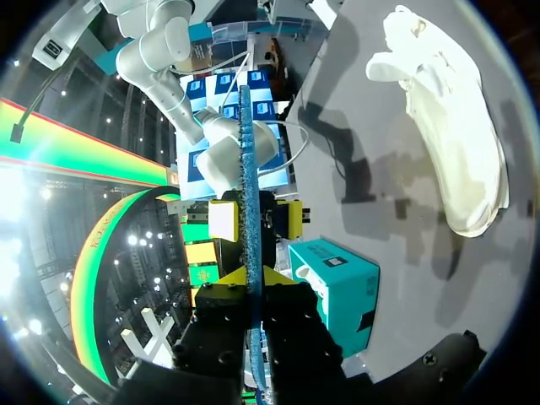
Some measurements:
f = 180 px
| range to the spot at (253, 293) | 9 cm |
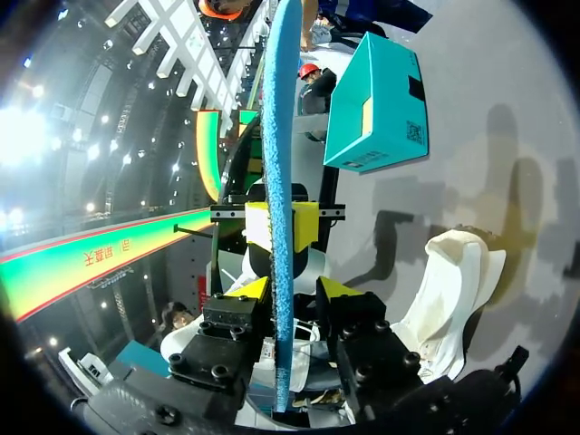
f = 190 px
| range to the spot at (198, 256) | 632 cm |
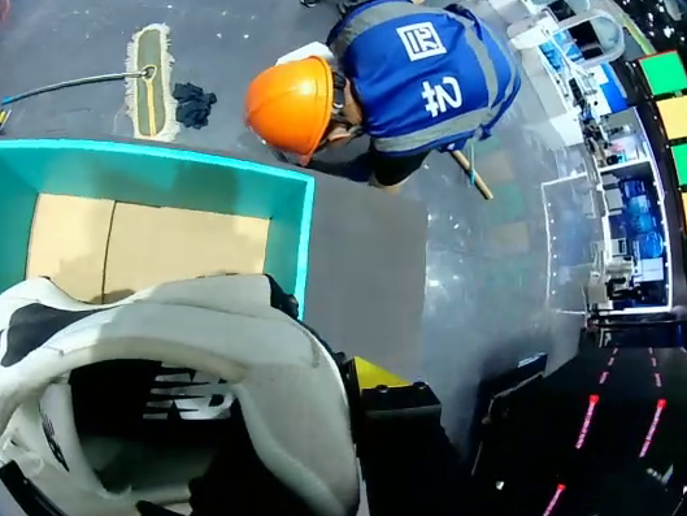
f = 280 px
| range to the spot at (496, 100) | 52 cm |
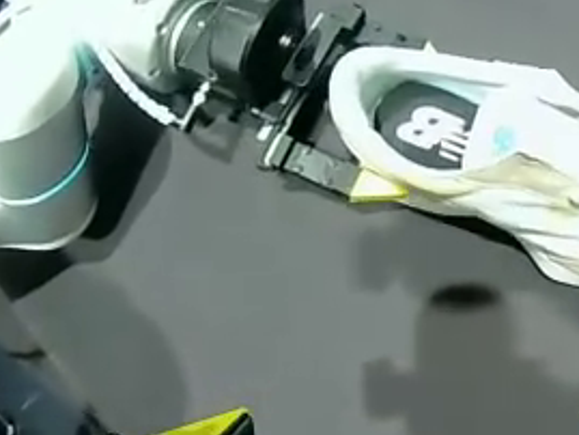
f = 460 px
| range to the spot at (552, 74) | 22 cm |
